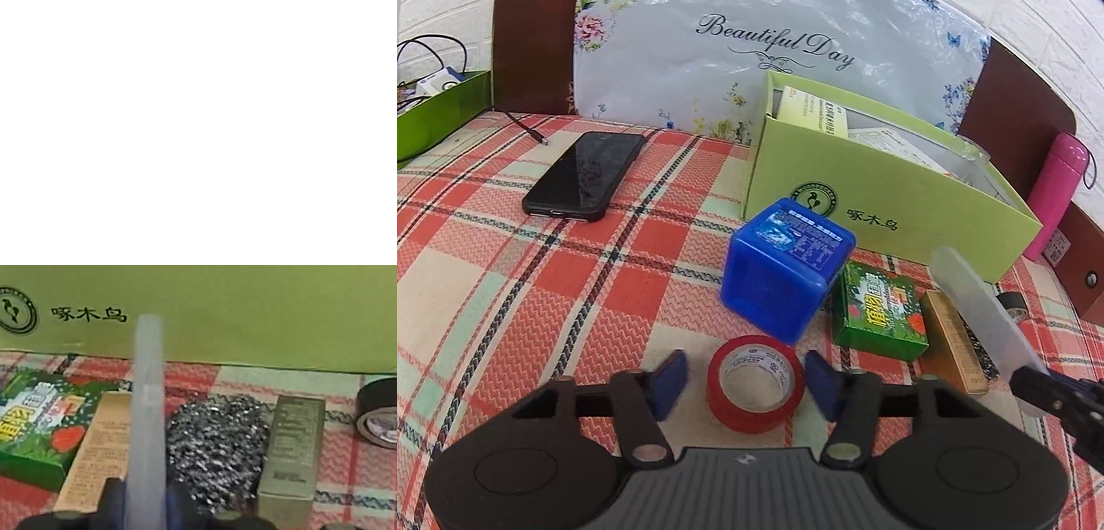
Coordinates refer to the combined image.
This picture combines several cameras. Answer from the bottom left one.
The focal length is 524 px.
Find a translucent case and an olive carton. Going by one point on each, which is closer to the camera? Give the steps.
Translucent case: pixel (147, 401), depth ≈ 16.2 cm
Olive carton: pixel (292, 461), depth ≈ 20.0 cm
Depths: 16.2 < 20.0
Closer: translucent case
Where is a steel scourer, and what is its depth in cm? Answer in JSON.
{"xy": [214, 433], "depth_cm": 20.8}
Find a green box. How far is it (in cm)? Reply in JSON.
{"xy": [211, 310], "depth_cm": 26.8}
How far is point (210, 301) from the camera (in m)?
0.265
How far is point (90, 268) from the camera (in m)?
0.274
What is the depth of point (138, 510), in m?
0.128
